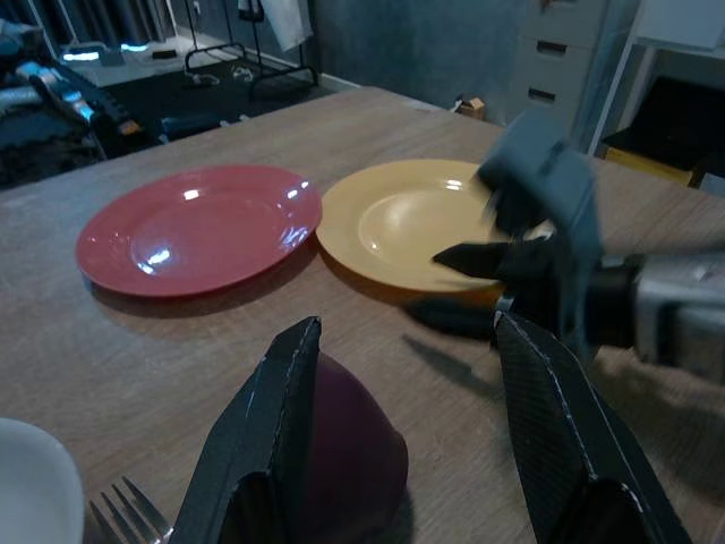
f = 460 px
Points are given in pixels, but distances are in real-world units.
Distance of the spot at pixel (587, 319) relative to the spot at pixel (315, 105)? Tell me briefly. roughly 591 millimeters
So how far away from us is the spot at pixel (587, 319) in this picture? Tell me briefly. About 237 millimeters.
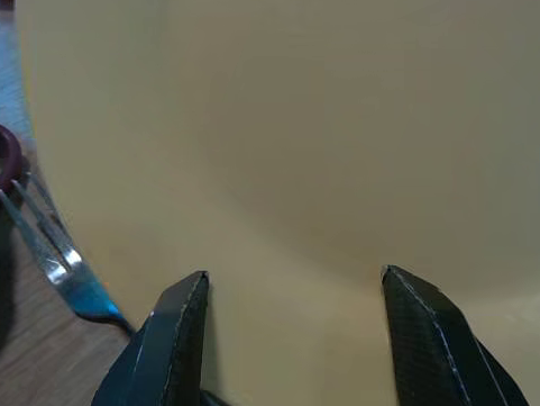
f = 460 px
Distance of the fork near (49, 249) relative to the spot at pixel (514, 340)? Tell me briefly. roughly 127 millimeters
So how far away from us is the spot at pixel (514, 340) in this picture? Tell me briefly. About 104 millimeters.
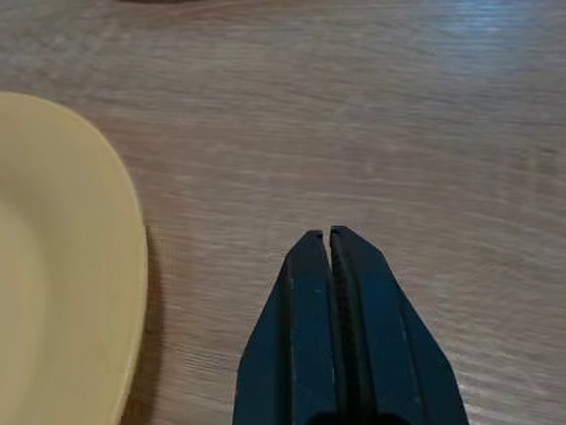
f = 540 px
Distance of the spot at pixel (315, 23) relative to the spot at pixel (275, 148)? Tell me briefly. roughly 63 millimeters
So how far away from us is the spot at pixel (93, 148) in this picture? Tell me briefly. About 156 millimeters.
